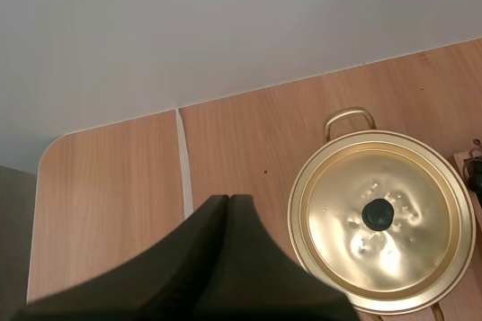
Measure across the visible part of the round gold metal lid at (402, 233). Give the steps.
Real size ≈ 17.0 cm
Opposite edges: (307, 163), (460, 277)
Apparent size = √((460 − 307)² + (277 − 163)²) = 191 px
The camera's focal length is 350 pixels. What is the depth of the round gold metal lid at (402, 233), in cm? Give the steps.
Depth = focal length × real size ÷ apparent size = 350 × 17.0 ÷ 191 = 31.2 cm
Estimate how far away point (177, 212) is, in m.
0.45
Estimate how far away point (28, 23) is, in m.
0.30
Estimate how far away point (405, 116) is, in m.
0.44
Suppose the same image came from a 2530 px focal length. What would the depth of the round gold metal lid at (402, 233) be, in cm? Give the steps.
Depth = focal length × real size ÷ apparent size = 2530 × 17.0 ÷ 191 = 225.2 cm
